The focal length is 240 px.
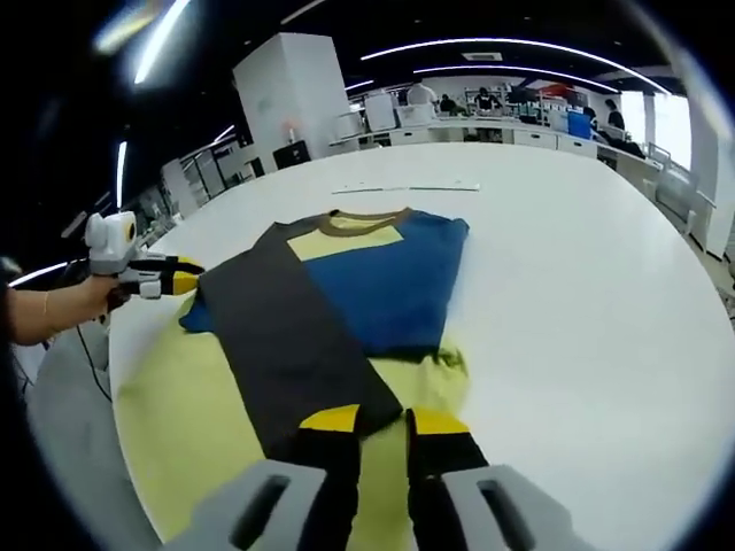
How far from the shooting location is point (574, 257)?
18.4 centimetres

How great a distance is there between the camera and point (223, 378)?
163mm

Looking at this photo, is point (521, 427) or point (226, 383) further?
point (226, 383)

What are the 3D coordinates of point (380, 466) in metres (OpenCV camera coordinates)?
(0.000, 0.087, 0.101)

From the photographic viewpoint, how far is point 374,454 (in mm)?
107

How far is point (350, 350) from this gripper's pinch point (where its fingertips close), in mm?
48

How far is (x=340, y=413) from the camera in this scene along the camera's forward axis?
9.9cm

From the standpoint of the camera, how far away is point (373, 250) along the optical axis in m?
0.252

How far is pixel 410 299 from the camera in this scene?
179 millimetres

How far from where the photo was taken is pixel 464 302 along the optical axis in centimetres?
17.6

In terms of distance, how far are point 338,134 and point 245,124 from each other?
137.7cm

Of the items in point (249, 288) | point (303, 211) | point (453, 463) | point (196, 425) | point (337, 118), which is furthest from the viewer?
point (337, 118)

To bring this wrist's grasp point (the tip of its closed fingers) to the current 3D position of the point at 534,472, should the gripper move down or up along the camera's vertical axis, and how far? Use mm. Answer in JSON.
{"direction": "down", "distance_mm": 33}

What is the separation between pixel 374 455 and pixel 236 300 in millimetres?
213

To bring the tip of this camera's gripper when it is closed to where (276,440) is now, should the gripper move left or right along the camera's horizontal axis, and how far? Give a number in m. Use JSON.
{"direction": "left", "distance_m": 0.074}

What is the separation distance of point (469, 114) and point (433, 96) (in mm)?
1155

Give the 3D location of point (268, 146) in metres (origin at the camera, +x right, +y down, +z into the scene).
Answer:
(-1.374, -1.831, 2.342)

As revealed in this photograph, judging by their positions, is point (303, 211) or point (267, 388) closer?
point (267, 388)

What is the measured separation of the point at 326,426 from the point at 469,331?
110 millimetres

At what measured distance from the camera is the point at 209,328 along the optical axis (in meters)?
0.214

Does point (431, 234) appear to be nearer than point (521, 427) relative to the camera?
No

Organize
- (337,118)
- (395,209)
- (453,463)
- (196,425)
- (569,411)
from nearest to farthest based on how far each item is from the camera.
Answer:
(453,463) → (569,411) → (196,425) → (395,209) → (337,118)

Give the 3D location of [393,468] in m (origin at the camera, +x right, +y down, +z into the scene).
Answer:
(0.007, 0.087, 0.099)

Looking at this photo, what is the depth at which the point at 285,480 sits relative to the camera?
51 mm

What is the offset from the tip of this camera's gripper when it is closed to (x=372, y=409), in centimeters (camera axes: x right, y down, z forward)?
(-1.5, 0.8, -0.3)

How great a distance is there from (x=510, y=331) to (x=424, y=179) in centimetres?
37.9

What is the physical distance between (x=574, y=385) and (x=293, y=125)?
9.777 feet
